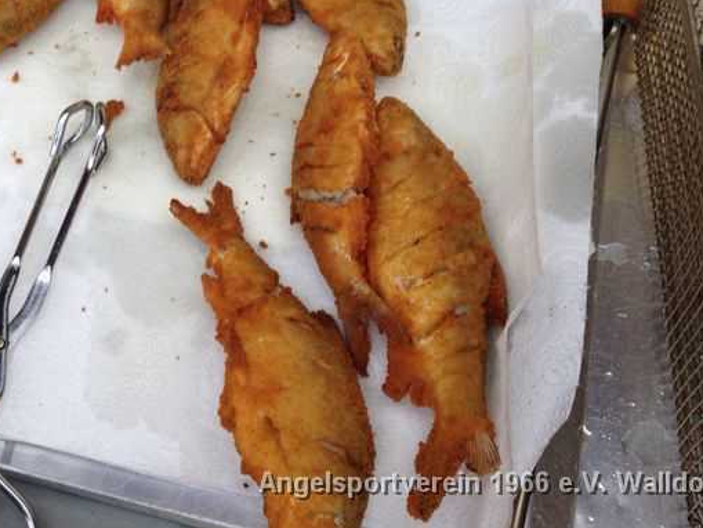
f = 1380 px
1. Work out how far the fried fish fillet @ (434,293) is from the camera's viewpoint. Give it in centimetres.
Somewhere near 71.1 cm.
